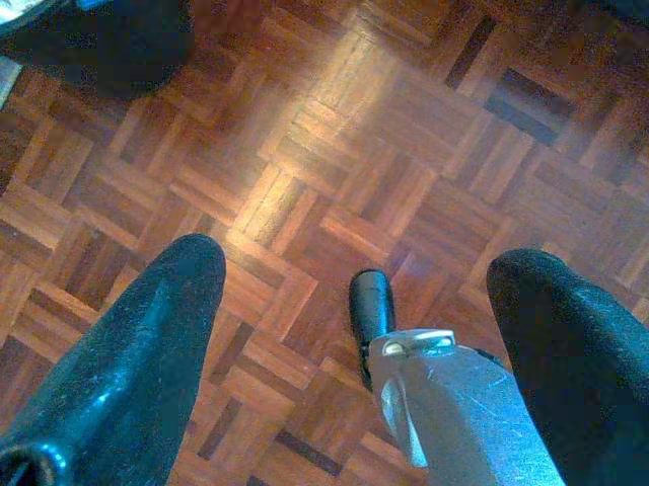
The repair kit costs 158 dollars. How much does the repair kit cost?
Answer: The repair kit costs 158 dollars.
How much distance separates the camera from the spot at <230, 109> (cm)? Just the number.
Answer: 68.1
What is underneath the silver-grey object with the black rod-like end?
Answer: The wooden parquet floor is underneath it.
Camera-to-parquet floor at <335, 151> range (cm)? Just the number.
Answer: 66.8
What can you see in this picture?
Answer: I can see two dark gripper fingers, a silver-grey object with a black rod-like end, a dark object in the top left corner, and a wooden floor.
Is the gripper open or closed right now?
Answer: The gripper is open, with a wide gap between its two fingers.
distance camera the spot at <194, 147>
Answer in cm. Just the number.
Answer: 68.9
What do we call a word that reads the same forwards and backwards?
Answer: A word that reads the same forwards and backwards is called a palindrome.
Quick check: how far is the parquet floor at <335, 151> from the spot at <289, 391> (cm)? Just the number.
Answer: 40.4
